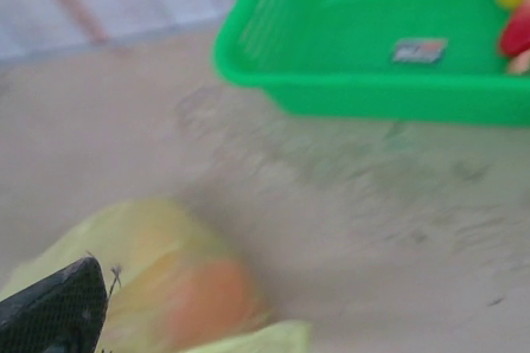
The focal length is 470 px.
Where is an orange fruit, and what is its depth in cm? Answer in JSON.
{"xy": [205, 303], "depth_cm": 30.9}
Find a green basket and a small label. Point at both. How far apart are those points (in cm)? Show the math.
Green basket: at (307, 44), depth ≈ 57.5 cm
Small label: at (419, 50), depth ≈ 51.1 cm
Difference in the image plane ≈ 12.6 cm
Depth difference = 57.5 - 51.1 = 6.4 cm
Total distance = √(difference in the image plane² + depth difference²) = √(12.6² + 6.4²) = 14.1 cm
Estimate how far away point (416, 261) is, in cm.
37.7
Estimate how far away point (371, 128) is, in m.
0.472
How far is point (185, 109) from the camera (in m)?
0.570
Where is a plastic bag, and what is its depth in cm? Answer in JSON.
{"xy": [129, 257], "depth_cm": 31.4}
